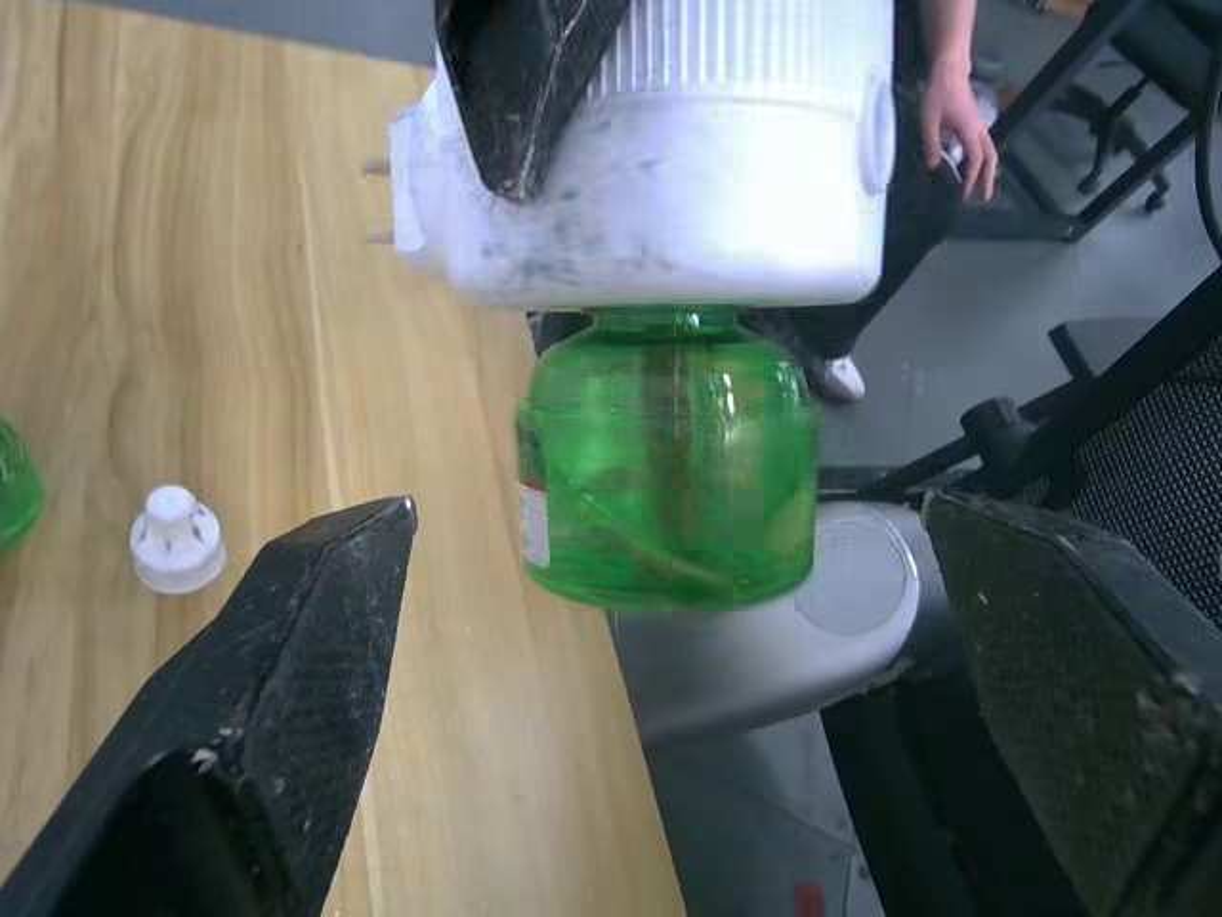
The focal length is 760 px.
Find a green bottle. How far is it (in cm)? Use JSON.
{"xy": [669, 459], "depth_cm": 9.8}
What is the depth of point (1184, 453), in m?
0.423
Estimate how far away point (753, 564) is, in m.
0.103
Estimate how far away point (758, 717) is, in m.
0.384
